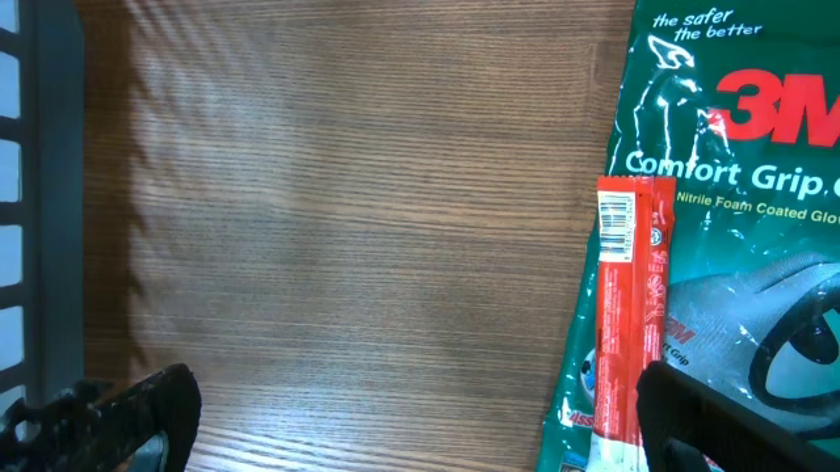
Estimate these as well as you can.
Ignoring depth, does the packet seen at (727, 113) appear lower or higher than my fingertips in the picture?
Higher.

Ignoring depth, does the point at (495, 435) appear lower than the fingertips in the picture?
Yes.

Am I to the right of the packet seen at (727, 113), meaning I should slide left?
No.

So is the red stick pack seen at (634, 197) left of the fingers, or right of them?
Right.

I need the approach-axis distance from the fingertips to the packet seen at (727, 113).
About 115mm.

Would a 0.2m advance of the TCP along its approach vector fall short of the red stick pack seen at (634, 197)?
No.

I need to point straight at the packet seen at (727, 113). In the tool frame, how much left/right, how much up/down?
Right by 132mm / up by 40mm.

